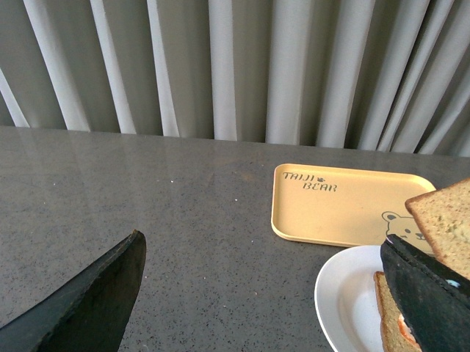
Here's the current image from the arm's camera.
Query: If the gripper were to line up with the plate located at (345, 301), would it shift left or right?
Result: right
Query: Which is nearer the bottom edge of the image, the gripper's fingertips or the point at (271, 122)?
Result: the gripper's fingertips
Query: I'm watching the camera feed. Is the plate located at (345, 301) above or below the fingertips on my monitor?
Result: below
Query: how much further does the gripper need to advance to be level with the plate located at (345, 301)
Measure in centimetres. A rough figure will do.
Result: 15
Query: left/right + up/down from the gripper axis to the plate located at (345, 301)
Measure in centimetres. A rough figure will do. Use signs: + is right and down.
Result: 12, 23
